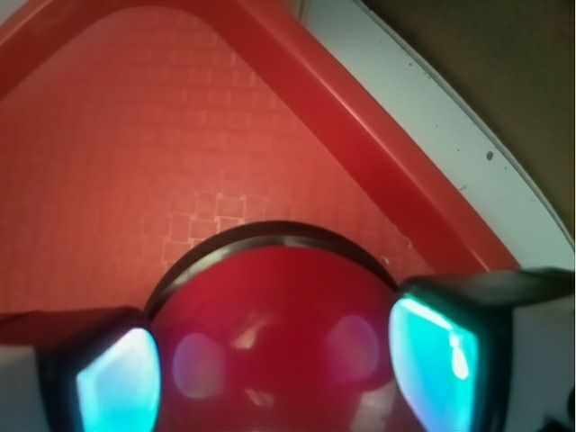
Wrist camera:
Question: Estimate the camera's range to the spot at pixel x=486, y=193.
[a] 1 inch
[b] 2 inches
[c] 4 inches
Answer: [c] 4 inches

Question: What's the range from the camera to the spot at pixel x=526, y=247?
[a] 4 inches
[b] 2 inches
[c] 6 inches
[d] 3 inches
Answer: [a] 4 inches

Question: Calculate the distance from the spot at pixel x=270, y=117 to the spot at pixel x=13, y=81.
[a] 5 inches
[b] 11 inches
[c] 4 inches
[d] 8 inches
Answer: [c] 4 inches

Question: Can you tell if the spot at pixel x=13, y=81 is more than 7.8 inches away from the camera?
[a] Yes
[b] No
Answer: [b] No

